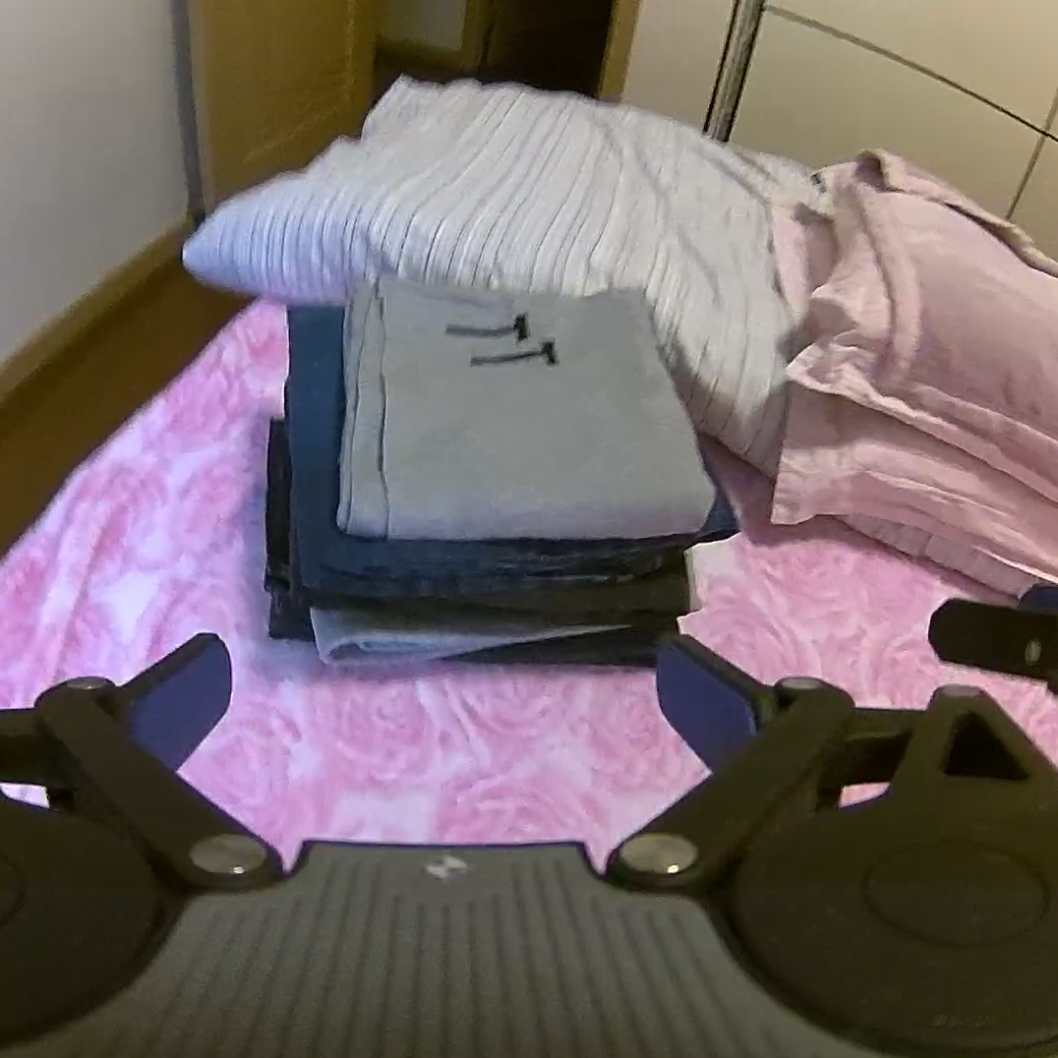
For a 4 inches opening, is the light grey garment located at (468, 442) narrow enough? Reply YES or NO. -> NO.
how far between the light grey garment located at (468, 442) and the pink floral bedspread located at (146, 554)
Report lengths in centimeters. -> ~27.3 centimeters
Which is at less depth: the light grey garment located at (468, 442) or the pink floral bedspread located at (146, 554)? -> I'd say the light grey garment.
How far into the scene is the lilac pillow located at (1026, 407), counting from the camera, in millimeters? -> About 494 millimeters from the camera.
